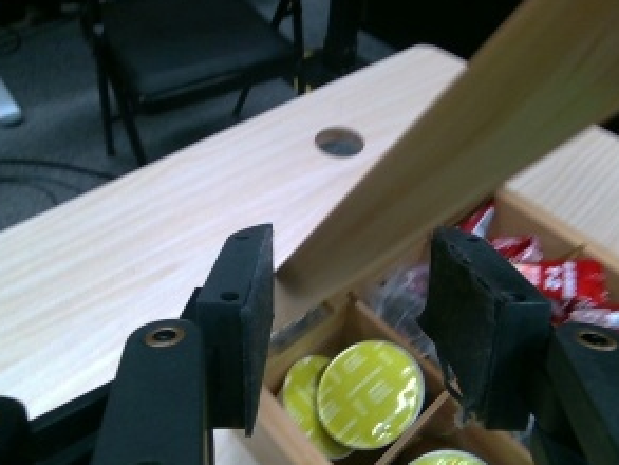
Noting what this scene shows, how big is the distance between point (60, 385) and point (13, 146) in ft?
4.493

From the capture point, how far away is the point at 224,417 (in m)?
0.078

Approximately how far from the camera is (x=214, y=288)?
3.16 inches

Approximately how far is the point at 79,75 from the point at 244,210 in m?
1.577

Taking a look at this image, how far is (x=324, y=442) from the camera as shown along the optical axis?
222 mm

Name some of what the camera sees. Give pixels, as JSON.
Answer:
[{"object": "wooden lid", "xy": [501, 104]}]

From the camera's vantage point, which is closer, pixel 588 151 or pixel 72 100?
pixel 588 151

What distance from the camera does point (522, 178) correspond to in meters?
0.440

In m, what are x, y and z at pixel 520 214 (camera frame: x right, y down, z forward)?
(0.141, -0.012, 0.304)

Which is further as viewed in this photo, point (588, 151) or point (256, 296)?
point (588, 151)

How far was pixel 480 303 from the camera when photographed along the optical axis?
0.254 ft

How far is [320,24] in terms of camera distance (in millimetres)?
1906

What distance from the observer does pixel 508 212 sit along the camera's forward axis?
0.310 metres

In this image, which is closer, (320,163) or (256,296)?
(256,296)

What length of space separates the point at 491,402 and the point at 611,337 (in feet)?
0.070

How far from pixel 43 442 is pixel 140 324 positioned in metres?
0.265

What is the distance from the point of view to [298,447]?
194 mm

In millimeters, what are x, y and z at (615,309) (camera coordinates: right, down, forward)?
(171, 43, 252)
